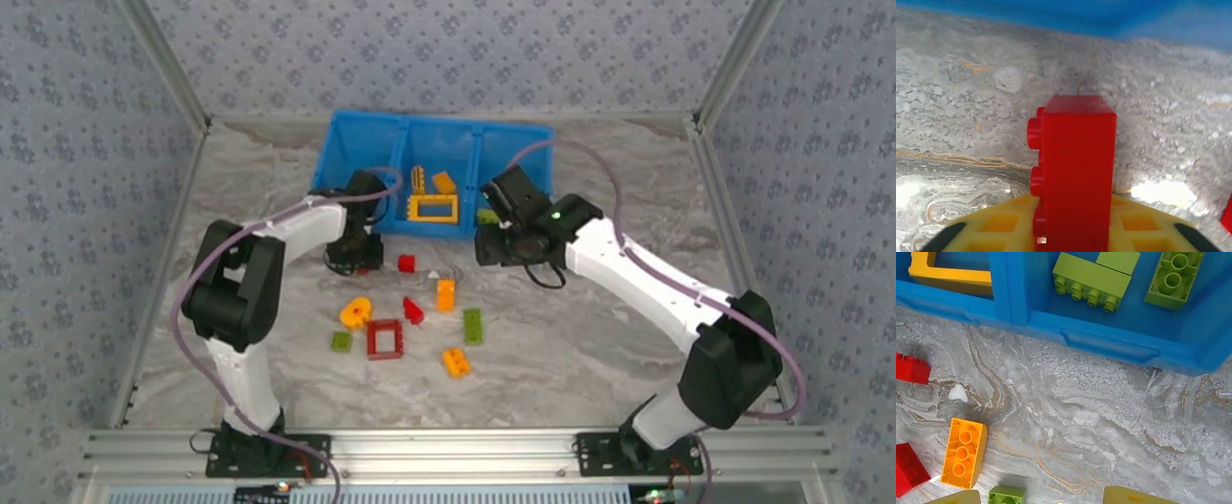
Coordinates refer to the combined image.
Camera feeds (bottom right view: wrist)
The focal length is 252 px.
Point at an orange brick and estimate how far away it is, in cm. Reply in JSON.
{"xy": [963, 453], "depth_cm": 23.8}
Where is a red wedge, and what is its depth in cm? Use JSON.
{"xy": [904, 468], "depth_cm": 24.0}
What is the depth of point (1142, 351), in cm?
18.9
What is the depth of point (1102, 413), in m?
0.24
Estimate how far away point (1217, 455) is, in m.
0.22
